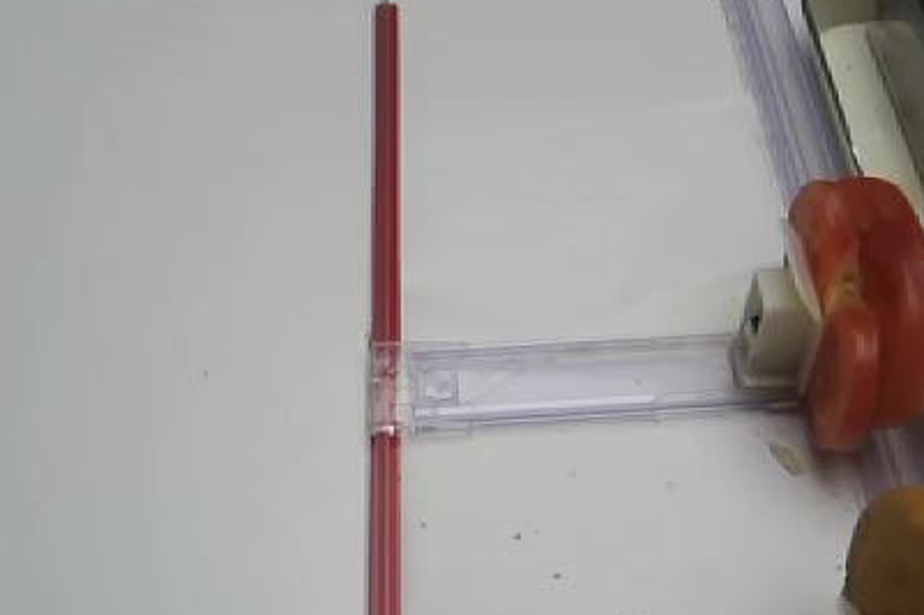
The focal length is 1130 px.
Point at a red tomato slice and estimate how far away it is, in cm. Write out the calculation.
Position in the image: (842, 390)
Endpoints: (842, 307), (842, 450)
Span in the image = 450 - 307 = 143 px
Real span ~ 4.5 cm
Distance from the camera = focal length * real span / span in the image = 1130 * 4.5 / 143 = 35.6 cm
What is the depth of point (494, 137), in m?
0.479
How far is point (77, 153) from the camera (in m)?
0.479
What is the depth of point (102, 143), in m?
0.482
